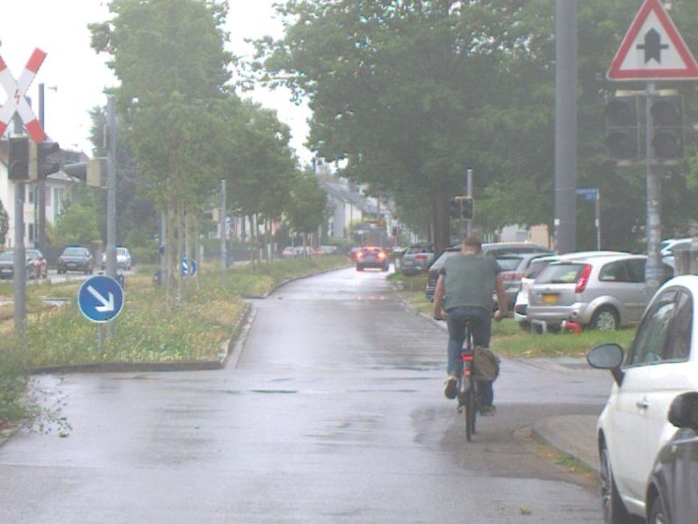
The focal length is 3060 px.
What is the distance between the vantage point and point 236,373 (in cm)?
3927

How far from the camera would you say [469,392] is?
2555 centimetres

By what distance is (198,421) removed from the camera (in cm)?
3926

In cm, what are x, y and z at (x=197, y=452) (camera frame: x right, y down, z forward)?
(-194, 242, 3922)

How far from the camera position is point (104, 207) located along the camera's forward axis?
127 ft

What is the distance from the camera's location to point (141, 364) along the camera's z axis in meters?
38.3

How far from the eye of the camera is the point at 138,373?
39.1 meters

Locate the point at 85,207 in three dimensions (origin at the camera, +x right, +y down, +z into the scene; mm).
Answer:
(-3370, -690, 39029)

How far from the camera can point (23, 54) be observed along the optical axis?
39456 mm

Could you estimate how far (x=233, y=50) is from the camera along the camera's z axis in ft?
170

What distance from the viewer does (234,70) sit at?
52.4 m

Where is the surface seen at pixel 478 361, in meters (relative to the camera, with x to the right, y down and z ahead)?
(1.09, 0.83, 25.91)
